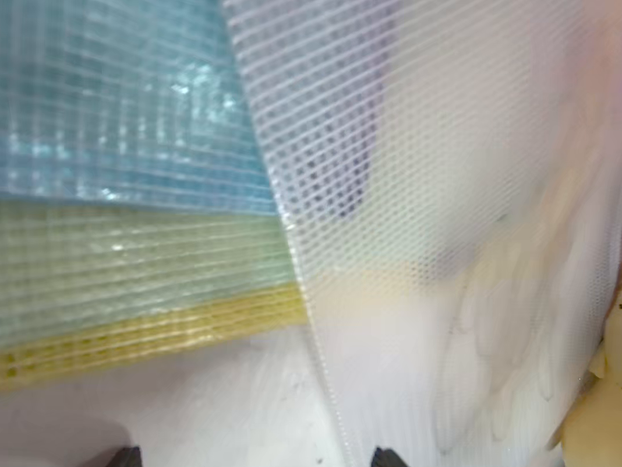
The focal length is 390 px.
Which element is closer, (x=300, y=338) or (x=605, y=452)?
(x=300, y=338)

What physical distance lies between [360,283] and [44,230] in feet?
0.30

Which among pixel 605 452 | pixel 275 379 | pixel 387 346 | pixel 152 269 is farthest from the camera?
pixel 605 452

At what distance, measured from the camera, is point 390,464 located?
0.286 feet

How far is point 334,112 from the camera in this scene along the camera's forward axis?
99 millimetres

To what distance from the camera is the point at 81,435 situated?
0.08 metres

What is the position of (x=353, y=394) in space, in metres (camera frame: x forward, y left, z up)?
(0.145, -0.014, -0.055)

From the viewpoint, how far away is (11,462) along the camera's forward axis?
2.80 inches

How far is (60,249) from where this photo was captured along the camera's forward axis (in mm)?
68

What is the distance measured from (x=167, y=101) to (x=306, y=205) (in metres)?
0.04

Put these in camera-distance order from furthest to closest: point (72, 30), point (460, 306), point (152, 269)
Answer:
1. point (460, 306)
2. point (152, 269)
3. point (72, 30)

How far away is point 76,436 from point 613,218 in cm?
32.6

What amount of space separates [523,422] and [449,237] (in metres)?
0.20

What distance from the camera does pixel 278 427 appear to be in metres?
0.12

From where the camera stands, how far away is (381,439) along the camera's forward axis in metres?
0.17

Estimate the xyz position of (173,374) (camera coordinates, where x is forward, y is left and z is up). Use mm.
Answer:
(93, 35, -33)

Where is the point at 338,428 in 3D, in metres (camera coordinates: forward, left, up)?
(0.145, -0.009, -0.068)

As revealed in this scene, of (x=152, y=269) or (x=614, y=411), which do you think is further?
(x=614, y=411)

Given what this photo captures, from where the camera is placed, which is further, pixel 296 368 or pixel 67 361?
pixel 296 368

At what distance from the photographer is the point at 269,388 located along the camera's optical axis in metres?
0.12

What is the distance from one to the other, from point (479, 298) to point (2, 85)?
186mm

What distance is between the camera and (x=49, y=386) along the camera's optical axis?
2.87 inches

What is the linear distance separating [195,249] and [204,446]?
5.6cm
